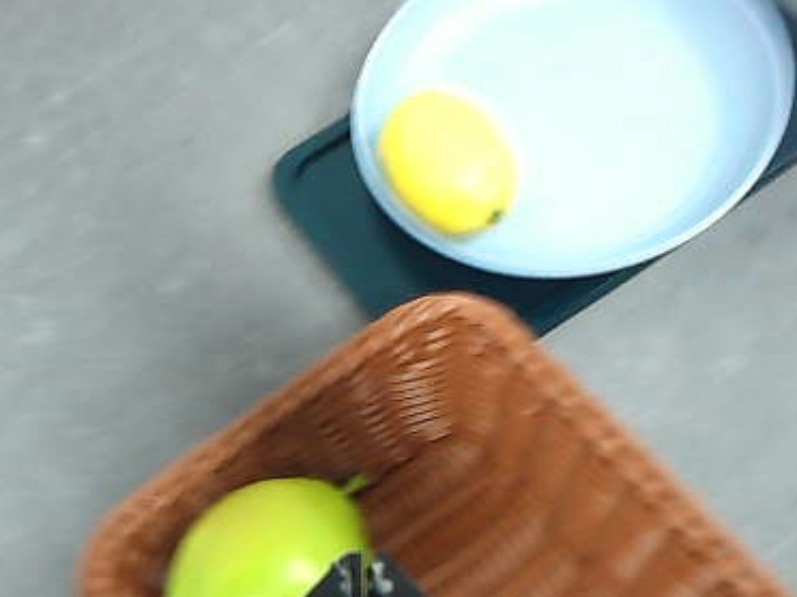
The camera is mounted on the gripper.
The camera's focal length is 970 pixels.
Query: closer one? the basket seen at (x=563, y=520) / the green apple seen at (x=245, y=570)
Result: green apple
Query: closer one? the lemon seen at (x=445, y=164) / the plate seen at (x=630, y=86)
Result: lemon
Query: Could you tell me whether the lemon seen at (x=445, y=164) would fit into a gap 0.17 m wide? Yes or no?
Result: yes
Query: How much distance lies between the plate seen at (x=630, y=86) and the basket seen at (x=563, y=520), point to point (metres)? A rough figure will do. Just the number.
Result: 0.25
